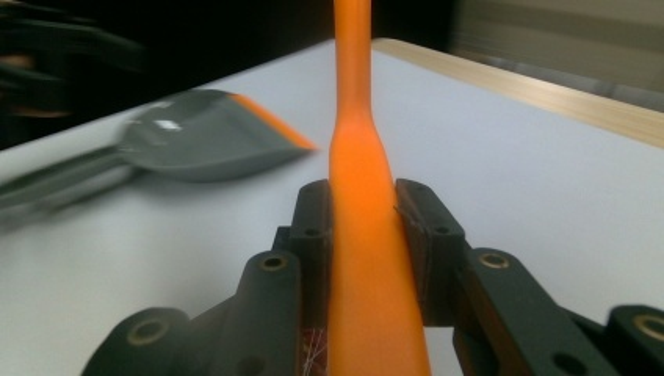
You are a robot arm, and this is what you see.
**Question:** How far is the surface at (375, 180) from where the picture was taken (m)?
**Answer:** It's roughly 0.101m from the lens.

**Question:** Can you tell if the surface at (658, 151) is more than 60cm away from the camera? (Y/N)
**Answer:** N

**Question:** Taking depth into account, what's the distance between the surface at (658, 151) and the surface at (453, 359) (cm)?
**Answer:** They're about 24.0cm apart.

